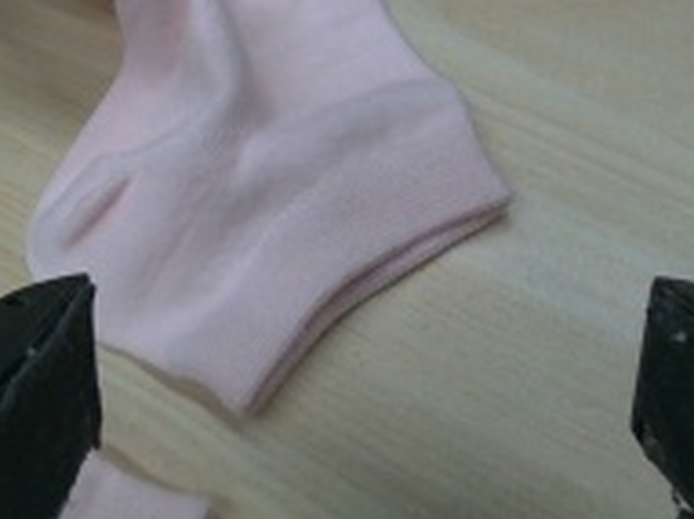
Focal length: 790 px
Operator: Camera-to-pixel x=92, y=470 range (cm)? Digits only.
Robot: 14.2
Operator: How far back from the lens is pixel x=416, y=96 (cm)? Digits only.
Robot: 16.1
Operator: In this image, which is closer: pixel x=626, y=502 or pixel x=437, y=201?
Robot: pixel x=626, y=502
